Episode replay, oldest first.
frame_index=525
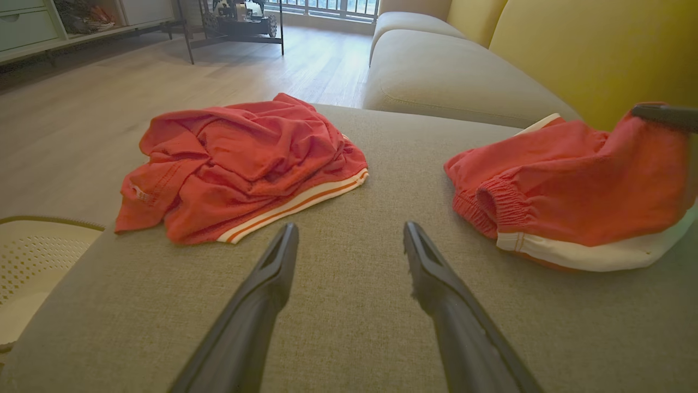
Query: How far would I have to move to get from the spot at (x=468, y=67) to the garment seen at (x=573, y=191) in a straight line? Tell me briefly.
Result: It's about 76.6 centimeters.
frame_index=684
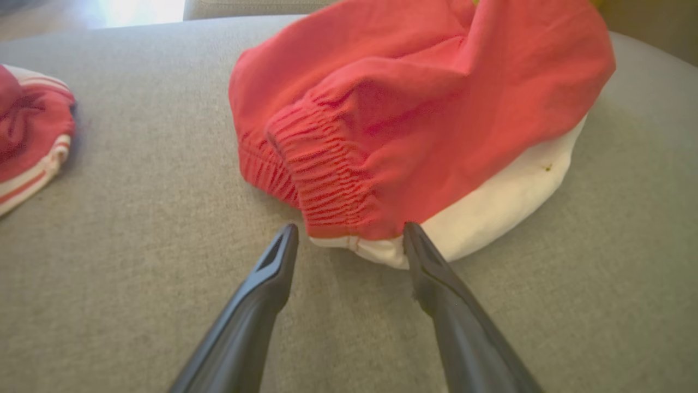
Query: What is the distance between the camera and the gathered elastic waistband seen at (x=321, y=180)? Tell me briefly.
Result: It's 9.2 centimeters away.
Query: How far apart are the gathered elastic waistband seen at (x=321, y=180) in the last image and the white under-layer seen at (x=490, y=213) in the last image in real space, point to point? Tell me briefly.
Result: Roughly 7.7 centimeters in a straight line.
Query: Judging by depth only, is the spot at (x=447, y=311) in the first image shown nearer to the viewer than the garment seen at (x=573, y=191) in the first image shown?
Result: yes
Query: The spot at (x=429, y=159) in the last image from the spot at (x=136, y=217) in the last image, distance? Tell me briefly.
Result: Roughly 13.0 centimeters.
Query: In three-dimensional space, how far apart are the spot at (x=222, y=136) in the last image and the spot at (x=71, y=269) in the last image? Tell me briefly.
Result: Best guess: 8.9 centimeters.
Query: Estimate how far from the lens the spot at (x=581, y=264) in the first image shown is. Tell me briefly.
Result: Around 19.5 centimeters.
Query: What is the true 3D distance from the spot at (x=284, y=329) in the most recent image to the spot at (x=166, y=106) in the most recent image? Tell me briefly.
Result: Somewhere around 15.0 centimeters.
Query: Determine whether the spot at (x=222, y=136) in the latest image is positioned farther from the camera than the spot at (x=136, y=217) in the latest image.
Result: yes
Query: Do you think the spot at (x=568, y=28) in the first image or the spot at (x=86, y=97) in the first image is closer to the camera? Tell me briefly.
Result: The spot at (x=568, y=28) in the first image is nearer the lens.
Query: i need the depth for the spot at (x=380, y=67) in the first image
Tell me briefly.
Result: Maybe 81.7 centimeters.
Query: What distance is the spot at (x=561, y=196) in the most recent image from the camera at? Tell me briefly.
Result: The spot at (x=561, y=196) in the most recent image sits about 15.2 centimeters away.
